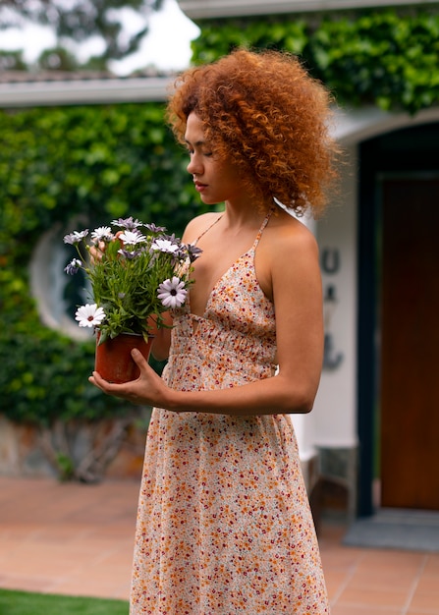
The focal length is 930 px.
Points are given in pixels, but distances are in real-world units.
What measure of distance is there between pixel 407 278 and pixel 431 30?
5.53 ft

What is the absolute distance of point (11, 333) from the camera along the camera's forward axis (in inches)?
283

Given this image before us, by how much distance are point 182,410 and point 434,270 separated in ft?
14.5

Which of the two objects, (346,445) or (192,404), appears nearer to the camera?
(192,404)

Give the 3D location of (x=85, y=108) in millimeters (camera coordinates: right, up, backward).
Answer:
(-994, 1480, -6910)

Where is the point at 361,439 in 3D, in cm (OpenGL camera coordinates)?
(93, -87, -609)

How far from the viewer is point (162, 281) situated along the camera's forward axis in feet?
6.23

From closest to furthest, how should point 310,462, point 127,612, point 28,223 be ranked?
point 127,612 < point 310,462 < point 28,223

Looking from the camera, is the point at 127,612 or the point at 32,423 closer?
the point at 127,612

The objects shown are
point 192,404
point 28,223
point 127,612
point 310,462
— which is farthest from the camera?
point 28,223

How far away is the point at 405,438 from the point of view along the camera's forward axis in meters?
6.11

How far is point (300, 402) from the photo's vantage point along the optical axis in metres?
1.89

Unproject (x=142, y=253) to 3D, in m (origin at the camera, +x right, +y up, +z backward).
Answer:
(-0.16, 0.11, -1.92)

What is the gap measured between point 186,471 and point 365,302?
4.18 meters

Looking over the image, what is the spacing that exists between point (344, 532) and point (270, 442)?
155 inches

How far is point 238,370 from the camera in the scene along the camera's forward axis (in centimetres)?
200

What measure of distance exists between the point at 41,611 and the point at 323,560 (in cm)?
171

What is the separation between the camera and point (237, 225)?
211 centimetres

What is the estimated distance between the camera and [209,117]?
1.97 meters

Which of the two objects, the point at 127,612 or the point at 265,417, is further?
the point at 127,612

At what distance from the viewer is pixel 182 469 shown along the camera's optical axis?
2027mm

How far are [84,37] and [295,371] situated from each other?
23.6m

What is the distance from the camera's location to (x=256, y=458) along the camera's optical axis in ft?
6.51
